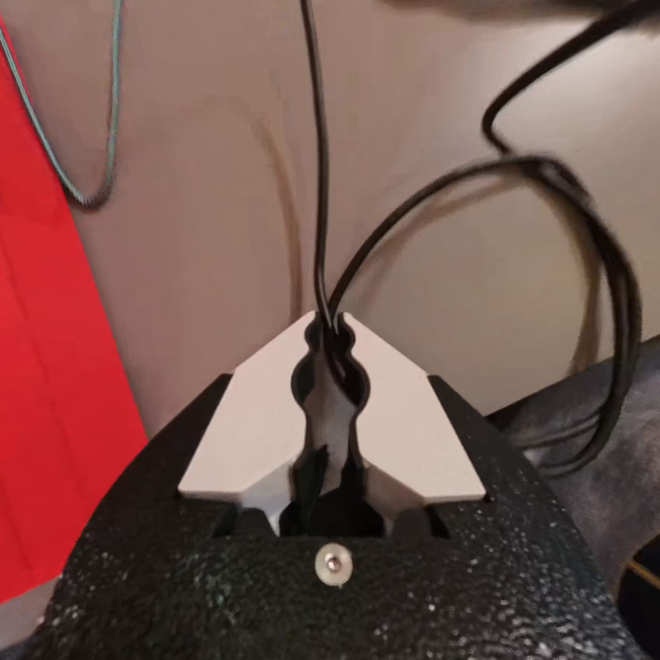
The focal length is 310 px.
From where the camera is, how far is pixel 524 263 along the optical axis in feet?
0.527

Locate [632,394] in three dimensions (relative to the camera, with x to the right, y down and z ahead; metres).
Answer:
(0.181, 0.040, 0.186)

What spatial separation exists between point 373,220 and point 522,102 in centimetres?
9.3

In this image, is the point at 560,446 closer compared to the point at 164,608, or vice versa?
the point at 164,608

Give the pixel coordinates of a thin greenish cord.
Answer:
(115, 94)

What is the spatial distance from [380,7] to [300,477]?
0.225 m

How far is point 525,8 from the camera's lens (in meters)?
0.165

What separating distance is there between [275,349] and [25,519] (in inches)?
3.64

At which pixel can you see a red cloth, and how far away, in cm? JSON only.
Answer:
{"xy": [17, 296], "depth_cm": 12.2}

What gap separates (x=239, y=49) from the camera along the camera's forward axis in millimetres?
176

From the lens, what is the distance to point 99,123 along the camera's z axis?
18.1cm

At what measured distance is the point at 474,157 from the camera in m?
0.164

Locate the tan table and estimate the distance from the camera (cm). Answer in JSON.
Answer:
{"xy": [401, 106], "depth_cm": 16.8}

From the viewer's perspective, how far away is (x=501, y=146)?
6.43 inches

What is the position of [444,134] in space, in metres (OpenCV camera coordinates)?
(0.059, -0.099, 0.166)

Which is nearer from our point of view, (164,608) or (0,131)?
(164,608)

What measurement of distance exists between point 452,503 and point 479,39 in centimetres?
21.4

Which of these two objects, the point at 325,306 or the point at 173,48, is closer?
the point at 325,306

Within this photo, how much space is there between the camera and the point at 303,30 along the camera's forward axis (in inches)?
6.83

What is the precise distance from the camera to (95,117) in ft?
0.595
